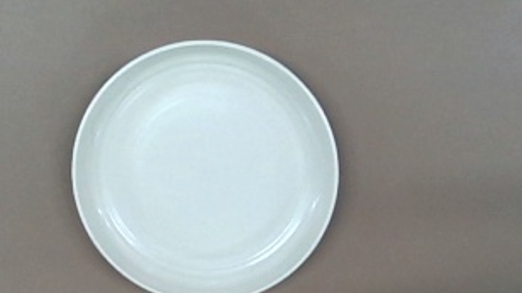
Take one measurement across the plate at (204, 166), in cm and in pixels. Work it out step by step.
Physical size ≈ 20.0 cm
Edge pixels: (72, 171), (338, 171)
Size in the image = 338 − 72 = 266 px
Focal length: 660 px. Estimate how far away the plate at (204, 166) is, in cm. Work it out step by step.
Depth = focal length × physical size / size in the image = 660 × 20.0 / 266 = 49.6 cm
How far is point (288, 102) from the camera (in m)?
0.487
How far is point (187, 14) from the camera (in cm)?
48.2
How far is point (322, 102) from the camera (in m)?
0.498
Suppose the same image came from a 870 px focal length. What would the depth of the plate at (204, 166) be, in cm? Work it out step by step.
Depth = focal length × physical size / size in the image = 870 × 20.0 / 266 = 65.4 cm
